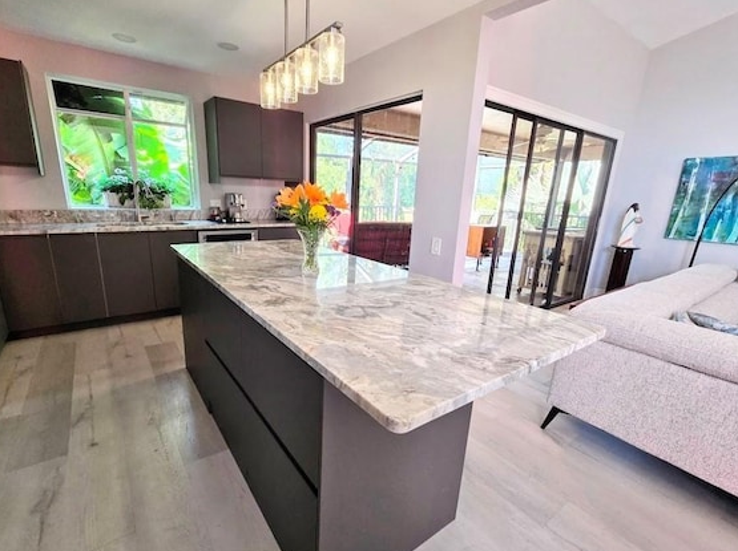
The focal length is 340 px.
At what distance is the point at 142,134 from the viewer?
11.4 ft

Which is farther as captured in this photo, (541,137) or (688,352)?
(541,137)

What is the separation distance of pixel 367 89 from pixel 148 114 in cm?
233

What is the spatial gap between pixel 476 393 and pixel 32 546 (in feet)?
5.56

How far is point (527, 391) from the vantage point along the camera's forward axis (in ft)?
8.15

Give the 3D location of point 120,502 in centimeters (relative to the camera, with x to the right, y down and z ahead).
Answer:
(-106, 96, 136)

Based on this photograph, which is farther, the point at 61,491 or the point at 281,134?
the point at 281,134

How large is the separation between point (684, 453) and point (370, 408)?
1710mm

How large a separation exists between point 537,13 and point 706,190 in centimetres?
289

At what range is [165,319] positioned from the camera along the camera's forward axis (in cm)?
331

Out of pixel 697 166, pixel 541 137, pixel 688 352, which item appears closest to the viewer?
pixel 688 352

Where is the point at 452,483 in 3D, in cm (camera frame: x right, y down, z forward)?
(32, 82, 134)

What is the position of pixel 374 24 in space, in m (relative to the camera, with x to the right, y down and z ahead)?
(0.03, -1.88, 2.62)

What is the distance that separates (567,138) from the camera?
372 cm

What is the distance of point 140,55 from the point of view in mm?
3175

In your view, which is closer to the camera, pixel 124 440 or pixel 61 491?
pixel 61 491

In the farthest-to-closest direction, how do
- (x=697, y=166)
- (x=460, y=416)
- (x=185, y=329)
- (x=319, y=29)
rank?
(x=697, y=166)
(x=319, y=29)
(x=185, y=329)
(x=460, y=416)

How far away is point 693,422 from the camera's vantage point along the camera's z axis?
1516mm

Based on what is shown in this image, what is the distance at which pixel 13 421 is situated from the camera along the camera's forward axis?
175 centimetres

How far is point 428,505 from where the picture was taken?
1.27 metres

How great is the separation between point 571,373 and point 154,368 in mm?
2706

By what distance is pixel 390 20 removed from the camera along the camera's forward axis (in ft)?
8.41

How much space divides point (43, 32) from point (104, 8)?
930mm
